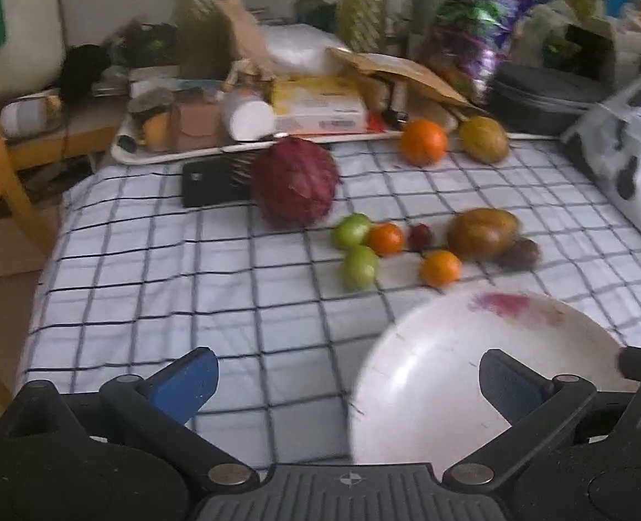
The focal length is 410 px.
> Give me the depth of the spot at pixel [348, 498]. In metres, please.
Its depth is about 0.055 metres.
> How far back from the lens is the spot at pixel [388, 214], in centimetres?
Somewhere near 37.8 centimetres.
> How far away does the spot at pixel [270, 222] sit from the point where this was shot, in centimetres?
34.4 centimetres or so.
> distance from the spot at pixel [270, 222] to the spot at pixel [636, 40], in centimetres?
Just about 66.2 centimetres.
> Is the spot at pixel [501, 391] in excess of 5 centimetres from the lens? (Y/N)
Y.
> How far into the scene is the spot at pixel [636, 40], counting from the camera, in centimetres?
Its depth is about 45.7 centimetres.
